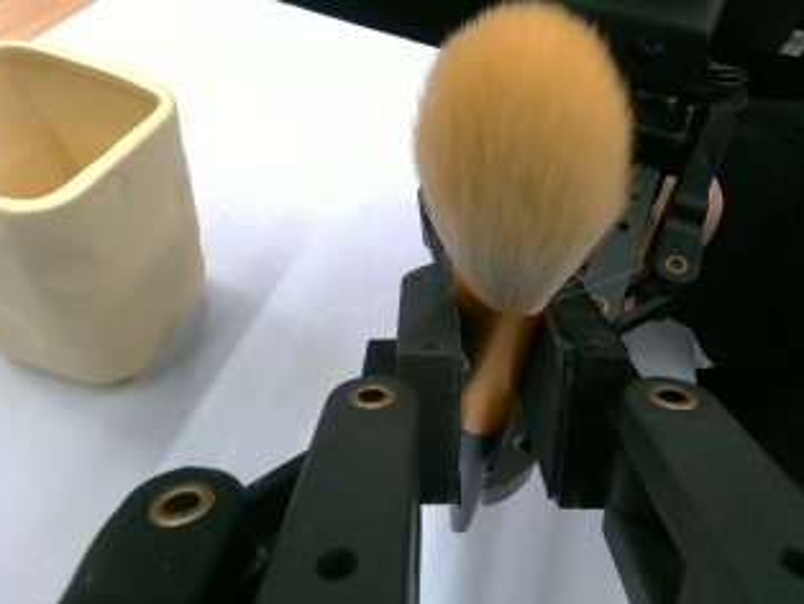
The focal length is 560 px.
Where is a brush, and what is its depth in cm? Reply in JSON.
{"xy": [523, 121], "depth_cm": 6.1}
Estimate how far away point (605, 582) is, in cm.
23.9
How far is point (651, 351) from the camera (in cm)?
32.3
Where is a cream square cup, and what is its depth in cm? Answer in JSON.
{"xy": [44, 231], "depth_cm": 17.5}
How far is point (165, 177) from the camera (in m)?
0.216
